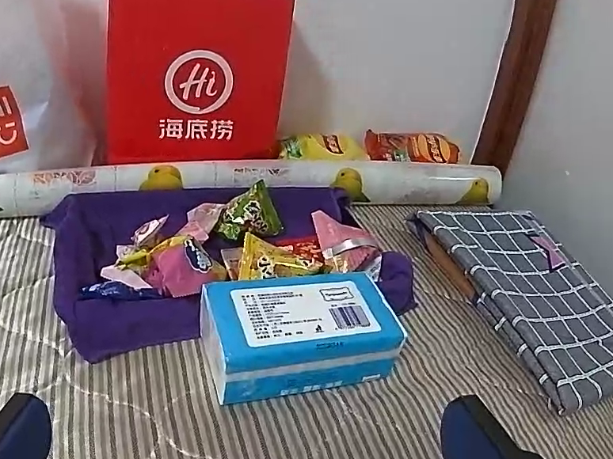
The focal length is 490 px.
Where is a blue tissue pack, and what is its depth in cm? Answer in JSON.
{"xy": [291, 335], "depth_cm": 36.9}
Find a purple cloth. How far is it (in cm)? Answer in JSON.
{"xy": [89, 320], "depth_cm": 39.1}
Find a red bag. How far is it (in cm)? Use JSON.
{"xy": [195, 70], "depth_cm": 56.2}
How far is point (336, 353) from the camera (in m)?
0.374
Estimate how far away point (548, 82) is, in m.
0.706
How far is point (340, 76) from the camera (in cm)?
73.0
